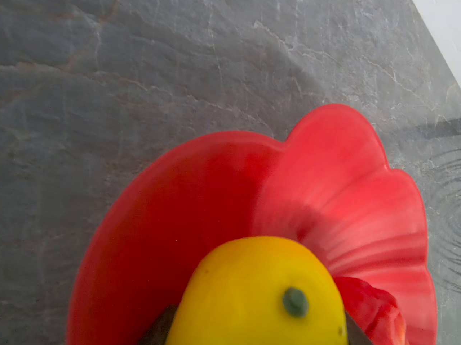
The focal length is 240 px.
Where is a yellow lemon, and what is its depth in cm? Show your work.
Position in the image: (258, 294)
Endpoints: (176, 312), (344, 312)
Apparent size = 344 − 176 = 168 px
Physical size ≈ 5.2 cm
Distance = focal length × physical size / apparent size = 240 × 5.2 / 168 = 7.4 cm
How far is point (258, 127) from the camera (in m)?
0.150
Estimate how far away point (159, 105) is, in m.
0.114
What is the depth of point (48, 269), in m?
0.089
